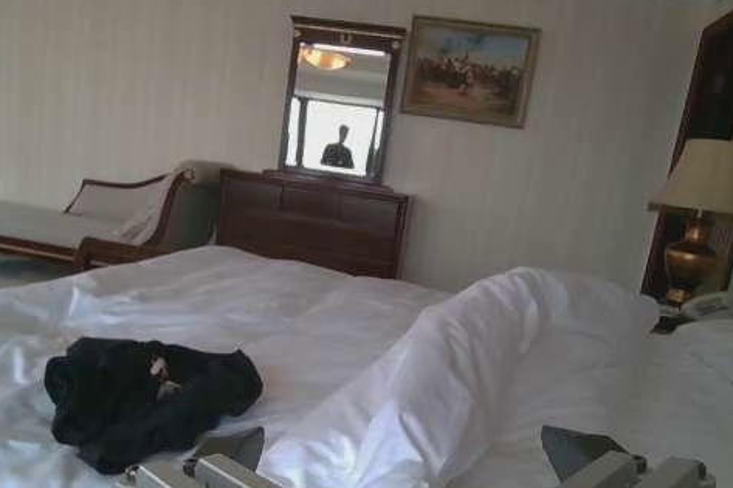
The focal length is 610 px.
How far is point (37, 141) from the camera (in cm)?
424.2
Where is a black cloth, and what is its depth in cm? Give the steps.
Position in the image: (132, 400)
Edge pixels: (54, 403), (242, 413)
Apparent span = √((242 - 54)² + (413 - 403)²) = 188 px
Real span ≈ 23.9 cm
Depth = focal length × real span / apparent span = 610 × 23.9 / 188 = 77.5 cm
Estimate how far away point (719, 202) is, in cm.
241.8
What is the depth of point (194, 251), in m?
2.029
